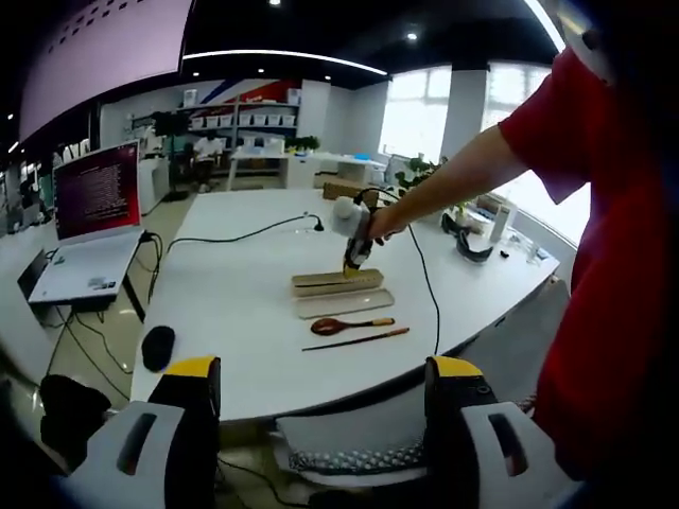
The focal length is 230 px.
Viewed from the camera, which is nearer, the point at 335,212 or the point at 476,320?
the point at 335,212

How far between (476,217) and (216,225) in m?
1.343

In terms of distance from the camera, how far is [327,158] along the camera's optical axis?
3.164m

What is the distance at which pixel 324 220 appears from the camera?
935 mm

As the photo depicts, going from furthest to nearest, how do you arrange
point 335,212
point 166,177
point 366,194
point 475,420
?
point 166,177, point 366,194, point 335,212, point 475,420

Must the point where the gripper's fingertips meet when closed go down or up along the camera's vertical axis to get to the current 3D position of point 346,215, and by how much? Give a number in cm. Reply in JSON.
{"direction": "up", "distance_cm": 12.7}

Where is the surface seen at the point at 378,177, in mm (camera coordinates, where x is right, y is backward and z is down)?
(748, -3439, -1278)

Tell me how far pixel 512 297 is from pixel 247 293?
84.9 centimetres

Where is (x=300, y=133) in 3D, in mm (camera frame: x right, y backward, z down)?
(-811, -5198, -3211)

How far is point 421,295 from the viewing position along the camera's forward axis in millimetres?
567

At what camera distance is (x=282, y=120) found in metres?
4.844

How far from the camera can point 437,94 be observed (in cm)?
263.3

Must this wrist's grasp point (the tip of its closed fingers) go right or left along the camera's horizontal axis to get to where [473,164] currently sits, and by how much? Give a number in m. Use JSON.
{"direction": "right", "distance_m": 0.219}

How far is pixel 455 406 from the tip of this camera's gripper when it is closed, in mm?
80

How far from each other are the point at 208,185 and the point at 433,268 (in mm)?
4569

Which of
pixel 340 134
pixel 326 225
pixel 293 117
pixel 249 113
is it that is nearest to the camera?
pixel 326 225

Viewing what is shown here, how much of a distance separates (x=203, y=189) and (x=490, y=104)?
15.999 ft

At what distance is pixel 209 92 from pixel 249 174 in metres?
2.730

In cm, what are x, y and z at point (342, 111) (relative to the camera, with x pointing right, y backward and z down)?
(27.9, -524.3, -395.5)

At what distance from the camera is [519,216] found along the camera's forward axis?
1.752 meters

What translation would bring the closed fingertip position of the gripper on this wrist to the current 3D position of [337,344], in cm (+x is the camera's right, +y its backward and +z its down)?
(1.4, -28.2, 11.6)

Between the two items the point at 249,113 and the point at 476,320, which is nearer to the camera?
the point at 476,320

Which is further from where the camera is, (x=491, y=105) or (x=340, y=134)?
(x=340, y=134)

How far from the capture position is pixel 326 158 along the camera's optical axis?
124.25 inches

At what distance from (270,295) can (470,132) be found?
10.297ft

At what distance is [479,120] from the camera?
204.4cm

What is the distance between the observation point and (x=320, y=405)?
29.6 cm
